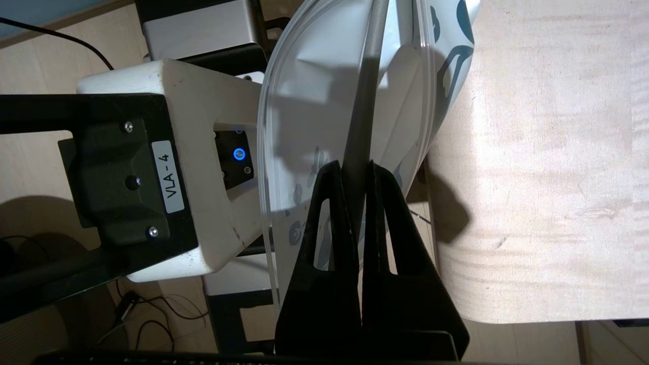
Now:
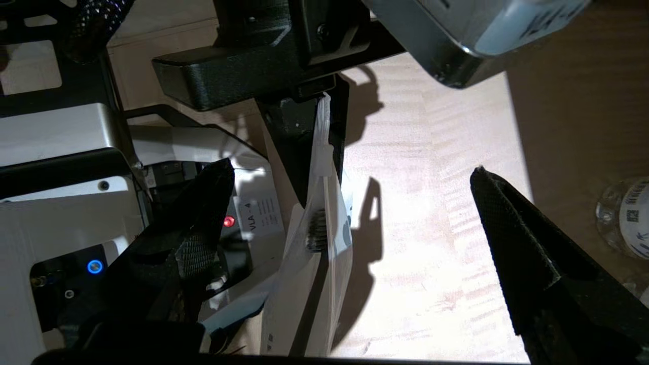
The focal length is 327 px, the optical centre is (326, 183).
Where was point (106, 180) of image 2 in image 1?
[249, 75]
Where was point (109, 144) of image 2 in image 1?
[252, 39]
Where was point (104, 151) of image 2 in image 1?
[249, 47]
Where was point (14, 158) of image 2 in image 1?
[181, 52]
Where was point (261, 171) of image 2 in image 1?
hidden
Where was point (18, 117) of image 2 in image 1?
[183, 15]
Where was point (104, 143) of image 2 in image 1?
[248, 39]
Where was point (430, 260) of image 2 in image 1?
[594, 159]
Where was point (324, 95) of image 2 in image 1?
out of view
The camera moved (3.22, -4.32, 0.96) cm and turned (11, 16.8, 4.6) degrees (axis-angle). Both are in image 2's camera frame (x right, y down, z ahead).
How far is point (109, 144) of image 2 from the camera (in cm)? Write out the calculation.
Same point in image 1: (252, 39)
Lens distortion: small
Without the rotation = (252, 39) rotated by (-11, -16.8, -4.6) degrees = (139, 107)
Parallax in y = 107 - 144 = -37 px
Pixels from centre = 107 - 183 = -76 px
Depth = (focal length * move down - pixels from centre * move ahead) / parallax = (327 * (-4.32) - (-76) * 0.96) / (-37) = (-1412.64 - (-72.96)) / (-37) = -1339.68 / (-37) = 36.2 cm
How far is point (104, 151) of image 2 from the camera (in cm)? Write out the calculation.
Same point in image 1: (249, 47)
Lens distortion: small
Without the rotation = (249, 47) rotated by (-11, -16.8, -4.6) degrees = (136, 115)
Parallax in y = 115 - 151 = -36 px
Pixels from centre = 115 - 183 = -68 px
Depth = (focal length * move down - pixels from centre * move ahead) / parallax = (327 * (-4.32) - (-68) * 0.96) / (-36) = (-1412.64 - (-65.28)) / (-36) = -1347.36 / (-36) = 37.4 cm
